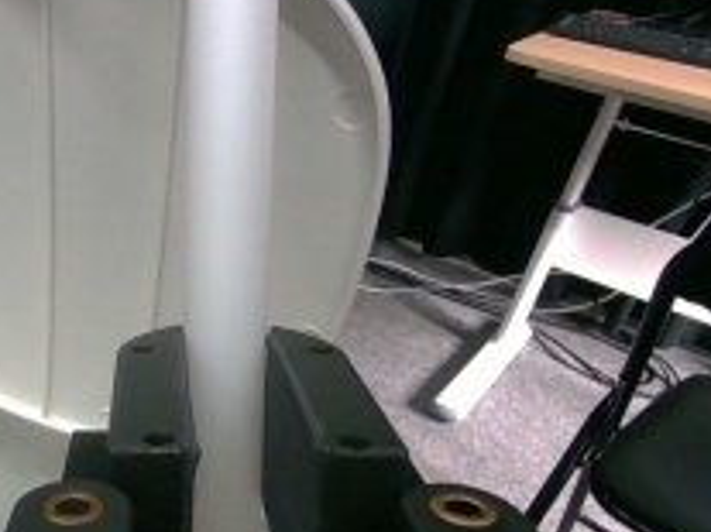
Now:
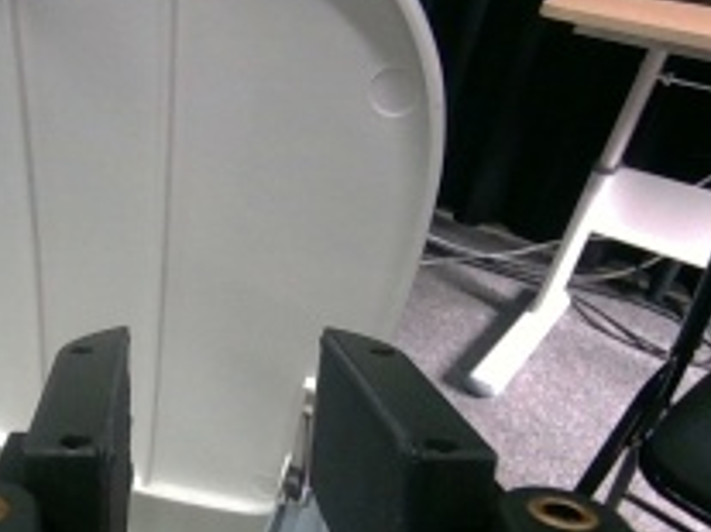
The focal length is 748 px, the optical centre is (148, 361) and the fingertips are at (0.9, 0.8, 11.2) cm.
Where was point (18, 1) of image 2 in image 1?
[54, 31]
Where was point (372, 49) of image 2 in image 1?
[335, 74]
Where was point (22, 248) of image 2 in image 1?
[40, 237]
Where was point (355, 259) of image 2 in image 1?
[311, 262]
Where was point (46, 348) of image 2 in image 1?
[55, 325]
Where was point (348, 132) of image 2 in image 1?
[315, 140]
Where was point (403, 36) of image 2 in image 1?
[356, 60]
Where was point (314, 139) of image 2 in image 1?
[288, 146]
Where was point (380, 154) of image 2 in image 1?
[339, 162]
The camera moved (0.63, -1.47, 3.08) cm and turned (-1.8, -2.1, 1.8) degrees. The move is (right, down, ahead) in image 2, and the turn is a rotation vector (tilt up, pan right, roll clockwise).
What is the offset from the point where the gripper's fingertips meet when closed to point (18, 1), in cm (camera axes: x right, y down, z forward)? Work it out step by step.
Match in image 1: (54, 31)
Lens distortion: small
Without the rotation = (54, 31) rotated by (1.8, 2.1, -1.8) degrees = (70, 7)
Shift in x = 70 - 18 = 52 px
Pixels from centre = 70 - 148 = -78 px
Depth = (focal length * move right - pixels from centre * move ahead) / shift = (748 * 0.63 - (-78) * 3.08) / 52 = (471.24 - (-240.24)) / 52 = 711.48 / 52 = 13.7 cm
Right of the camera = (x - centre x) * depth / focal length = (18 - 148) * 13.7 / 748 = -2.4 cm
Down from the camera = (y - centre y) * depth / focal length = (1 - 361) * 13.7 / 748 = -6.6 cm
Offset = (right, down, depth) - fingertips = (-2.4, -6.6, 13.7) - (0.9, 0.8, 11.2) = (-3.3, -7.4, 2.5) cm
Between the fingers? no
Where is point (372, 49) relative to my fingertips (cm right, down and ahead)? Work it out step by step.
Match in image 1: (335, 74)
Lens distortion: small
Without the rotation = (335, 74) rotated by (1.8, 2.1, -1.8) degrees = (357, 37)
Shift in x = 357 - 372 = -15 px
Pixels from centre = 357 - 148 = 209 px
Depth = (focal length * move right - pixels from centre * move ahead) / shift = (748 * 0.63 - 209 * 3.08) / (-15) = (471.24 - 643.72) / (-15) = -172.48 / (-15) = 11.5 cm
Right of the camera = (x - centre x) * depth / focal length = (372 - 148) * 11.5 / 748 = 3.4 cm
Down from the camera = (y - centre y) * depth / focal length = (49 - 361) * 11.5 / 748 = -4.8 cm
Offset = (right, down, depth) - fingertips = (3.4, -4.8, 11.5) - (0.9, 0.8, 11.2) = (2.5, -5.6, 0.3) cm
Between the fingers? no
